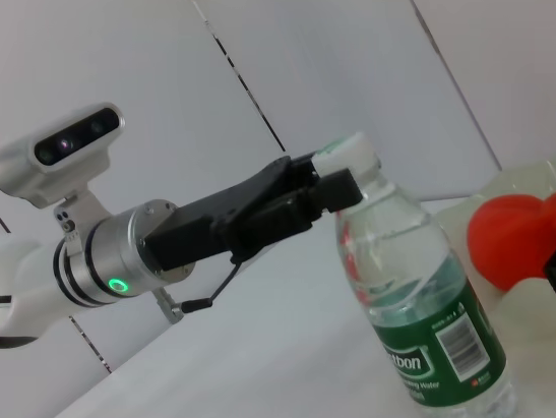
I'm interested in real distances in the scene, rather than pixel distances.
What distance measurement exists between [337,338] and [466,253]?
5.93 inches

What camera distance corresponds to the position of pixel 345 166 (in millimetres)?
324

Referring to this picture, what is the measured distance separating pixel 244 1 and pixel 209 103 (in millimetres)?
172

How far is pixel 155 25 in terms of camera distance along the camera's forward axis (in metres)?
0.901

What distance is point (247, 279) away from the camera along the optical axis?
2.964 feet

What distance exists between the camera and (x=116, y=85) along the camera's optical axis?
34.59 inches

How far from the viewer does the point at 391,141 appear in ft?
2.477

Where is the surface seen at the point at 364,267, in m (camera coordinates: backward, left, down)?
(-0.334, -0.047, 0.032)

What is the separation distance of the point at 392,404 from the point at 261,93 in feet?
1.961

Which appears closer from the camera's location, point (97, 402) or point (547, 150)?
point (547, 150)

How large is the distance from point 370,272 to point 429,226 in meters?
0.043

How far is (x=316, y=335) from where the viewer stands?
0.601 metres

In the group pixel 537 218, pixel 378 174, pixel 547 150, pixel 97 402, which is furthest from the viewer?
pixel 97 402

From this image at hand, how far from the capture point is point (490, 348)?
339 mm

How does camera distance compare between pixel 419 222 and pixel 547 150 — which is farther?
pixel 547 150

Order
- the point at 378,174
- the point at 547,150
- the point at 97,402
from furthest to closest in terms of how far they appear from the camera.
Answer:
1. the point at 97,402
2. the point at 547,150
3. the point at 378,174

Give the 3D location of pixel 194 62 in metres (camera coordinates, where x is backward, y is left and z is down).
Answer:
(-0.927, 0.126, -0.221)

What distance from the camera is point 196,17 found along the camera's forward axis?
0.929m

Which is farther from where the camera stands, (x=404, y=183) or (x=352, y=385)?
(x=404, y=183)

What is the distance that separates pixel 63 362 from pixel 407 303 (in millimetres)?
652

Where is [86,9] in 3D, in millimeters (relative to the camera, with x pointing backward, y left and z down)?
(-860, 266, -277)

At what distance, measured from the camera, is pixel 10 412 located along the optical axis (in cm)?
81.8

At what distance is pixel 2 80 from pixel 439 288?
69.5cm
